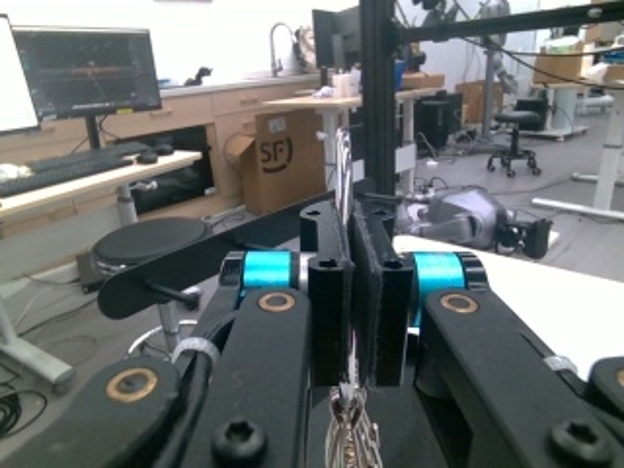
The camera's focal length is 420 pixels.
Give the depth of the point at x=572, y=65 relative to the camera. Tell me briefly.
Close to 2.35 m.
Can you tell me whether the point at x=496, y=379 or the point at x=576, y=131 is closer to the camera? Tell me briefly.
The point at x=496, y=379, by the look of it.
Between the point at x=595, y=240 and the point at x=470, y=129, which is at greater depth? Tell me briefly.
Probably the point at x=470, y=129.
